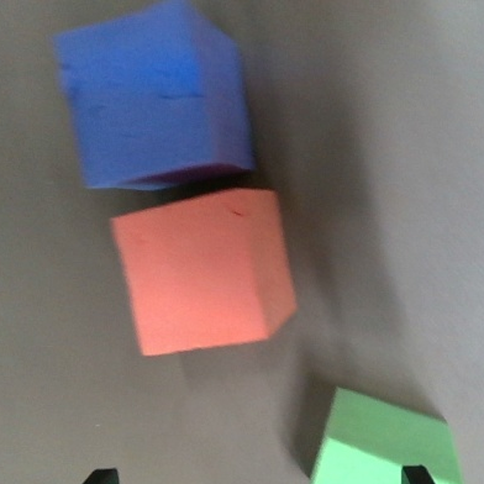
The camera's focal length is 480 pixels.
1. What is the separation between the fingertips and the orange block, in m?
Approximately 0.086 m.
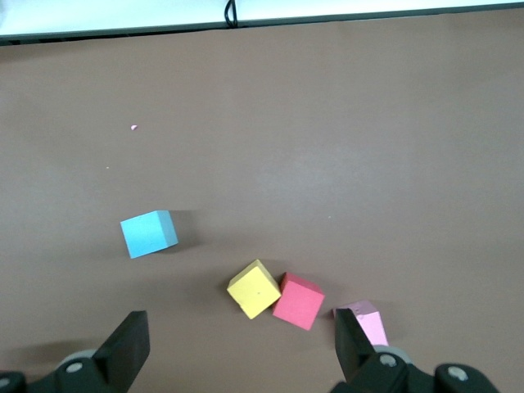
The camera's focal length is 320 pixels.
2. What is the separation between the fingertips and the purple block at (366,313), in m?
Approximately 0.375 m.
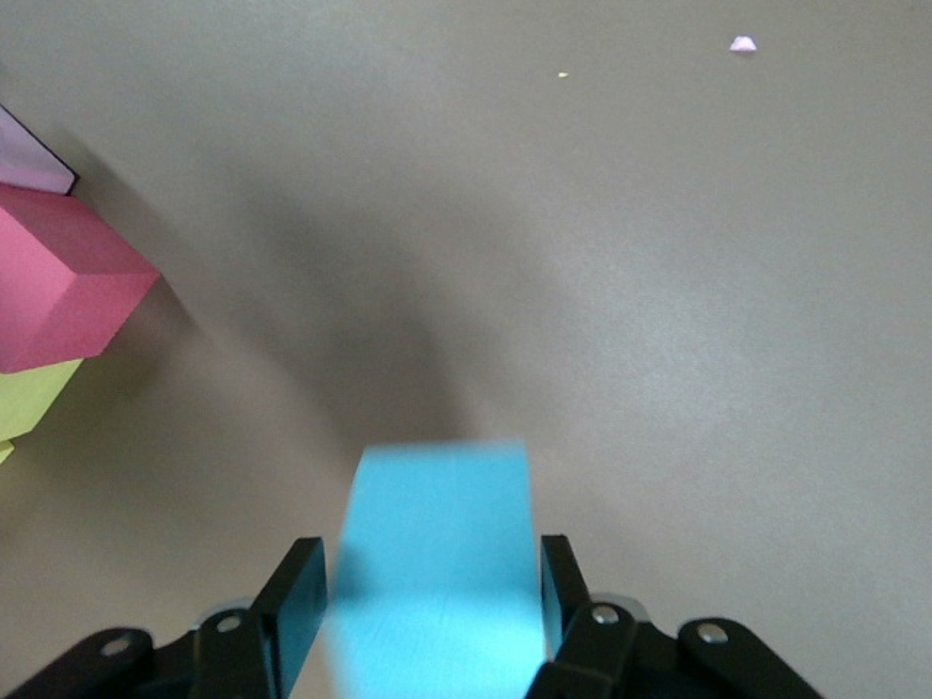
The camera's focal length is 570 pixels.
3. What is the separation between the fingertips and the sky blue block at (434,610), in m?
Approximately 0.018 m.
